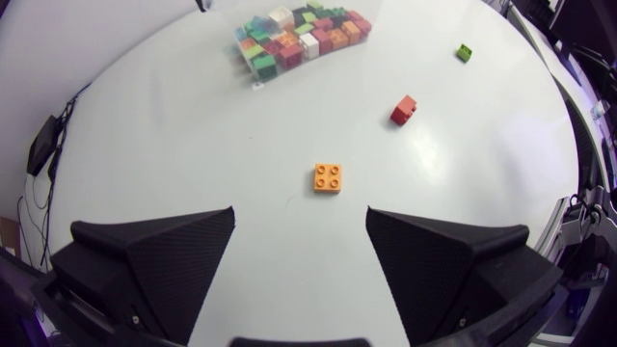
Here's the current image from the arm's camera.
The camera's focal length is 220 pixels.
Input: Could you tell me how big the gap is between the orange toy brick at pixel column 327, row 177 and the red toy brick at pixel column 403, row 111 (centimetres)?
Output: Approximately 11 cm
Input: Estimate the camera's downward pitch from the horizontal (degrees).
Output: Approximately 74 degrees
